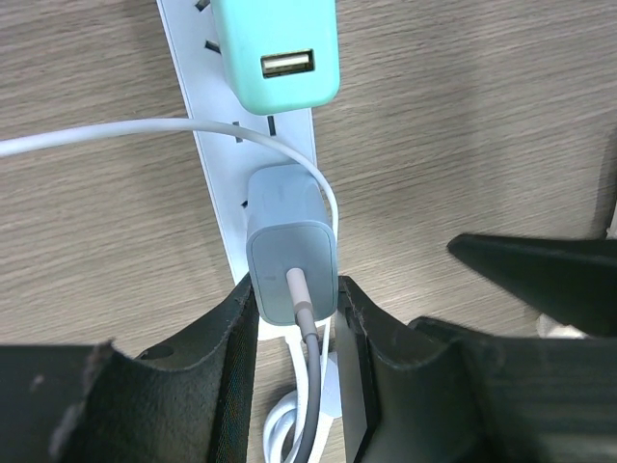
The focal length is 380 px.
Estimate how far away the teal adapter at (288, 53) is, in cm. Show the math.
True span ≈ 3.0 cm
Edges: (223, 58), (337, 51)
Span in the image = √((337 - 223)² + (58 - 51)²) = 114 px
Distance = focal length × true span / span in the image = 380 × 3.0 / 114 = 10.0 cm
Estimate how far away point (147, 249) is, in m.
0.190
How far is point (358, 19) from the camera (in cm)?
16.7
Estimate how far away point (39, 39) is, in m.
0.147
